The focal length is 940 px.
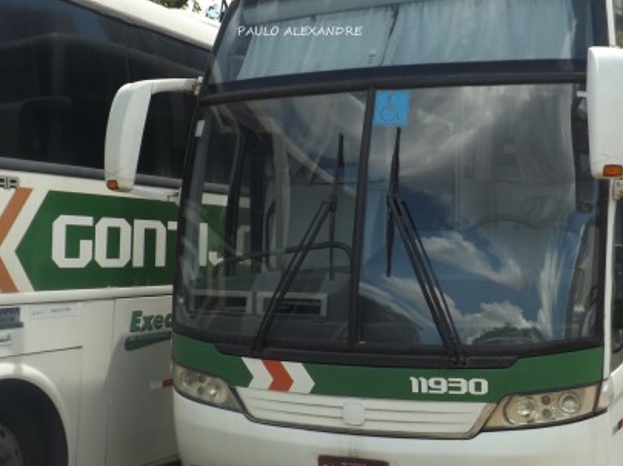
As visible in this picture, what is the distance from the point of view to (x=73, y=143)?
17.6 ft

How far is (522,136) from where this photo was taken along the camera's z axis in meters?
4.60

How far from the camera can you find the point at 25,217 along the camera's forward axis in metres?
4.97

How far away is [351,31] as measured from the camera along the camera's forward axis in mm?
5169

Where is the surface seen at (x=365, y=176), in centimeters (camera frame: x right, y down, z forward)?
(27, -29, 470)

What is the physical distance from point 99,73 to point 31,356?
172 centimetres

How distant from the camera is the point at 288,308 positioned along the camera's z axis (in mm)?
4722

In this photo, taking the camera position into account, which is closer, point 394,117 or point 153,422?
point 394,117

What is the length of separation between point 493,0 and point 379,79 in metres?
0.76

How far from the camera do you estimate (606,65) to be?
424 centimetres

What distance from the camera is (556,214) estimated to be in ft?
14.7

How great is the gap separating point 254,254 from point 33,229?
1.16 metres

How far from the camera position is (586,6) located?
4.77m

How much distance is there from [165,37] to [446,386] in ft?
10.9

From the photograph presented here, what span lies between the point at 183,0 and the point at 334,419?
42.1 ft

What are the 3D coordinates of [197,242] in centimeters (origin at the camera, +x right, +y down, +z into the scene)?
(-63, 5, 523)

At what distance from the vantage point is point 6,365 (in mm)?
4880

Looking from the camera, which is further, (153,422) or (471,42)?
(153,422)

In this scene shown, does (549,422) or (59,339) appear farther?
(59,339)

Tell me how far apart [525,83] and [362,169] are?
36.7 inches

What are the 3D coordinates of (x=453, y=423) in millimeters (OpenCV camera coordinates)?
(660, 889, 4342)
